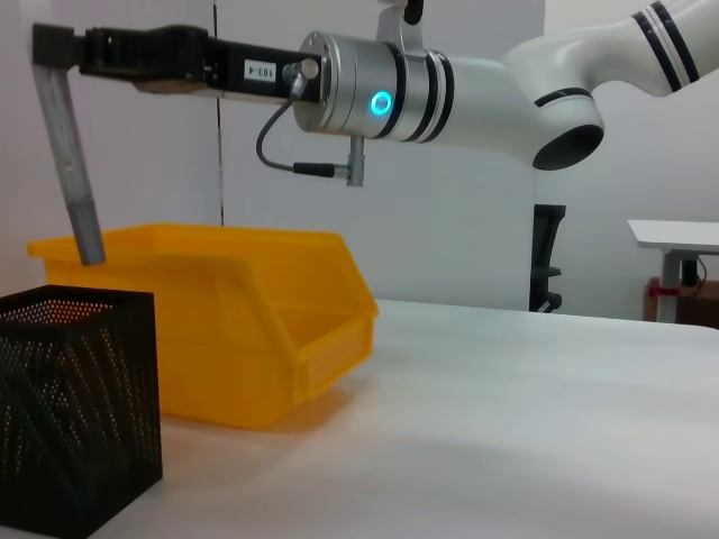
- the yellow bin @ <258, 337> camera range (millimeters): 435
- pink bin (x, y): Not in view
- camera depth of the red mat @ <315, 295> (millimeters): Red mat not visible
